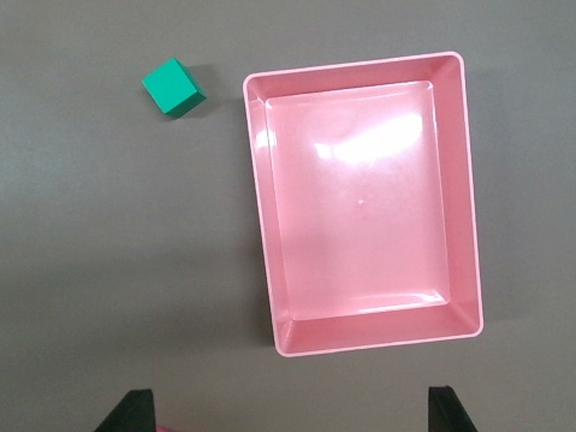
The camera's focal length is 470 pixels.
I want to know how far the spot at pixel 211,422 is from the camera.
Answer:
652 mm.
I want to know how far the spot at pixel 324,236 is from the camera.
Answer:
612 mm.
I want to know how far the spot at pixel 218,61 is from the camera.
Answer:
600 mm.
I want to know how far the spot at pixel 11,165 is from the camera.
Answer:
637 mm.
I want to know how far the spot at pixel 93,323 is from the camera.
Answer:
651 mm.
I want to know how far the spot at pixel 70,70 is from the camera.
Answer:
617 mm.
Work out how far the spot at pixel 374,386 is from the camera's viewpoint.
Answer:
627 mm.
distance the spot at pixel 93,323 and the spot at pixel 374,386
Answer:
395 mm.
